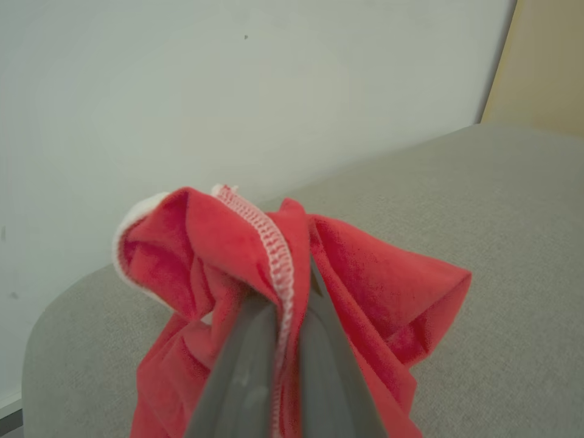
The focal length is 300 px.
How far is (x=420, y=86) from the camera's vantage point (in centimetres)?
64.0

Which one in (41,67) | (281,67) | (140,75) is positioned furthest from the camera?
(281,67)

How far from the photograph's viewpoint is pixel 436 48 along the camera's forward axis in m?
0.612

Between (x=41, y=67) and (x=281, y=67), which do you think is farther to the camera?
(x=281, y=67)

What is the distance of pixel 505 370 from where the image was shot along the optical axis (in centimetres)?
15.9

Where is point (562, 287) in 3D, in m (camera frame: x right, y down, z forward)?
(0.202, 0.050, 0.205)

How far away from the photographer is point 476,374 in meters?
0.159

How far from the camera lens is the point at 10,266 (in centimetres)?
37.5

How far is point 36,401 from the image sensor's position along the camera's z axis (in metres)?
0.181

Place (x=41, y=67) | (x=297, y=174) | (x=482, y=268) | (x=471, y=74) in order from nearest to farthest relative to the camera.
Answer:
(x=482, y=268) < (x=41, y=67) < (x=297, y=174) < (x=471, y=74)

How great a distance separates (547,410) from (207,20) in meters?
0.484

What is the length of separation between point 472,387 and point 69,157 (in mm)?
459

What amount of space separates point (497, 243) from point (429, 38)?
0.517 metres

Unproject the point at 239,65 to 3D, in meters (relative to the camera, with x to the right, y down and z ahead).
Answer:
(-0.072, -0.212, 0.423)

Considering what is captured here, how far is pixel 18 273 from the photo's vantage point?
0.384 m

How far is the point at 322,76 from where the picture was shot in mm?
501

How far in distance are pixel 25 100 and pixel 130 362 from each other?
0.314 meters

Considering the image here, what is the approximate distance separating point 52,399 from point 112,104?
12.60 inches

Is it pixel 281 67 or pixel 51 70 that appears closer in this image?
pixel 51 70

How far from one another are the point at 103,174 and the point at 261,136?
0.234 meters

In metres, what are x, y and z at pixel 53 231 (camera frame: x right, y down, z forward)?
(-0.315, 0.016, 0.387)

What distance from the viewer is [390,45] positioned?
54.3 centimetres

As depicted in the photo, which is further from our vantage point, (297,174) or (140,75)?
(297,174)
